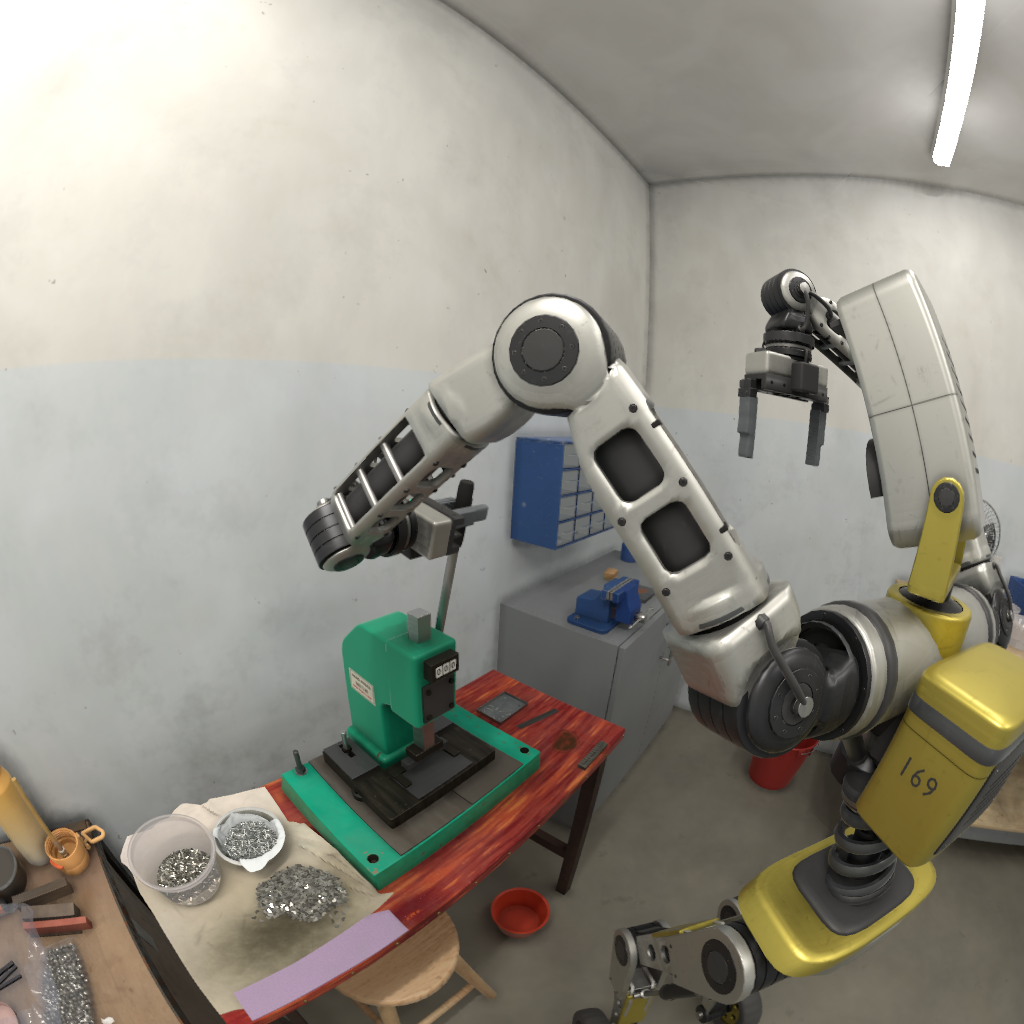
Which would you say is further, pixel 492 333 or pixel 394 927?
pixel 492 333

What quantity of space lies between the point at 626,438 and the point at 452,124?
1099 millimetres

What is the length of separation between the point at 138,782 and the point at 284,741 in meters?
0.35

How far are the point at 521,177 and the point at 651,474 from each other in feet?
4.04

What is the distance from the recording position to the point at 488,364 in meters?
0.31

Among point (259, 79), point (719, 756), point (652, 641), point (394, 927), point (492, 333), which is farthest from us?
point (719, 756)

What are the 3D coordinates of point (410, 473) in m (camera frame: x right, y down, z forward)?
(-0.082, -0.031, 0.352)

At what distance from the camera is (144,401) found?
1.674ft

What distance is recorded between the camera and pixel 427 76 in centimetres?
71.1

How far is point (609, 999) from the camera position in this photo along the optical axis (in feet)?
2.06

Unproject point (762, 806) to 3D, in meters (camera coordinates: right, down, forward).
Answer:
(0.992, 1.166, 1.292)

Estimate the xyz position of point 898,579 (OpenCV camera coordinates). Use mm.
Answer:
(1564, 273, 1305)

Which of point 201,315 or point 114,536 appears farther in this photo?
point 201,315

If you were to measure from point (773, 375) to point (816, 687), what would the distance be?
1.181 ft

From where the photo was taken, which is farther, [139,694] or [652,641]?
[652,641]

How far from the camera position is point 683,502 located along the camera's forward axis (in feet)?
0.87

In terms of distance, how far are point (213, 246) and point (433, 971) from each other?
1312 millimetres

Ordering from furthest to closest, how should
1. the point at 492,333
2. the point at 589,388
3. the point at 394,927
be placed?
the point at 492,333, the point at 394,927, the point at 589,388

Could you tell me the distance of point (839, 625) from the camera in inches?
11.28

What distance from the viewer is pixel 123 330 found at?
0.45 m

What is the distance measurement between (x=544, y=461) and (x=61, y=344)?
1.12 metres

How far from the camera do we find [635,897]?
38.52 inches

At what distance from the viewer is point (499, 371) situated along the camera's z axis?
0.30 meters
